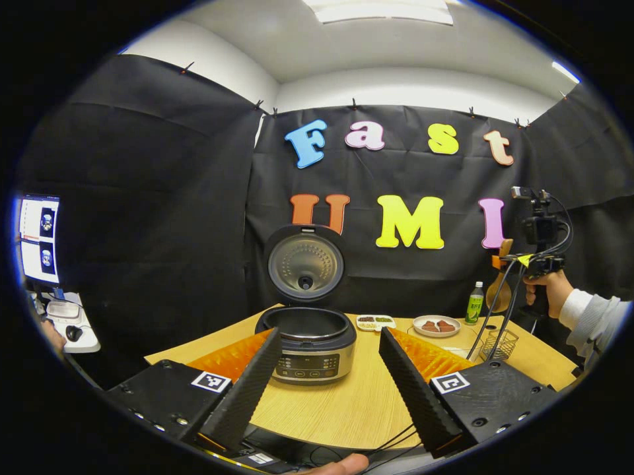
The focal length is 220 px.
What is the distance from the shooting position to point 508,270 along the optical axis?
0.24 m

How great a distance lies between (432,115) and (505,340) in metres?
1.38

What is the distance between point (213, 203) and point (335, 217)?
65.2cm

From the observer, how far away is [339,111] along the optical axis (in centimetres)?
113.3

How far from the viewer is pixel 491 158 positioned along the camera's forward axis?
0.82 metres

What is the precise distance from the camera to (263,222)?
1143mm

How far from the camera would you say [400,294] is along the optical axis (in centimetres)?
95.9

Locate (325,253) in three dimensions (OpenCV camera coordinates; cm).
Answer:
(2.0, 4.5, 53.2)

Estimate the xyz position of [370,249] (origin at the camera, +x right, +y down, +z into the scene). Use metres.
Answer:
(0.269, 0.066, 1.031)

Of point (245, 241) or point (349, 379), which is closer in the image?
point (349, 379)

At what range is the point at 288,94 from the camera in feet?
5.51

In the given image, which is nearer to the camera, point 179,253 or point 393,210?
point 179,253

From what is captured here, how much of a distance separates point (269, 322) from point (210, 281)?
0.69 metres

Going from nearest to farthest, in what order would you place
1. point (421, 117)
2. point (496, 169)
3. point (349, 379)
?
point (349, 379) → point (496, 169) → point (421, 117)

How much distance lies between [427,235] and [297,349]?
35.36 inches

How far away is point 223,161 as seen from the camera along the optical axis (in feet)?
3.34

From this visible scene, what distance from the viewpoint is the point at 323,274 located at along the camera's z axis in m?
0.55

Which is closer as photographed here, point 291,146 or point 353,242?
point 353,242

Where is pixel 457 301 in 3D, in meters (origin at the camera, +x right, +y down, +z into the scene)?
(0.720, 0.378, 0.864)

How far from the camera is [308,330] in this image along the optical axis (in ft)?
1.64

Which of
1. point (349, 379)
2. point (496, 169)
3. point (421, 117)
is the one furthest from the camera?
point (421, 117)

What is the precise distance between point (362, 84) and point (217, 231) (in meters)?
1.74

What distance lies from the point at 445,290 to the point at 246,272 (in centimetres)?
108.9
